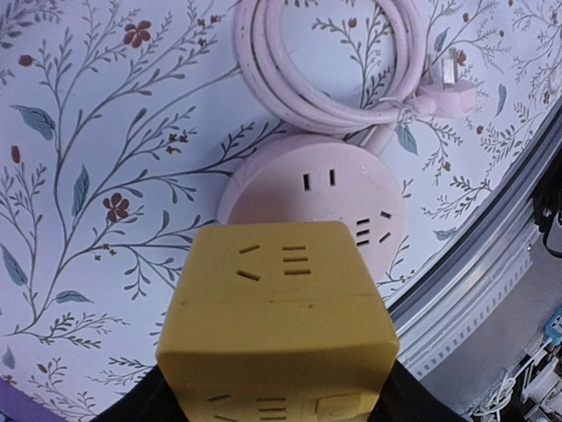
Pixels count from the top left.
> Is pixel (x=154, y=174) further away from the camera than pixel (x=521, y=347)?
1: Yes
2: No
2
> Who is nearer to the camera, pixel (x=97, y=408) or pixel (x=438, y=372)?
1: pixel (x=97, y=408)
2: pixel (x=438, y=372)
1
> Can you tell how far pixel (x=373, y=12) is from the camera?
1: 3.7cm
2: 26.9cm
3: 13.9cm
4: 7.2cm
3
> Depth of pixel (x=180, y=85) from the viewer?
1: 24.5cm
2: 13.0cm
2
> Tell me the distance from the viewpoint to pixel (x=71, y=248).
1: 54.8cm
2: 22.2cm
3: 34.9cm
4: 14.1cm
4
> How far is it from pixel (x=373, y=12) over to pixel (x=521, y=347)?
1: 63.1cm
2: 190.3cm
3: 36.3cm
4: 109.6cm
1
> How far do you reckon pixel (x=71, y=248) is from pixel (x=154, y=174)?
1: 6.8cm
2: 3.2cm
1
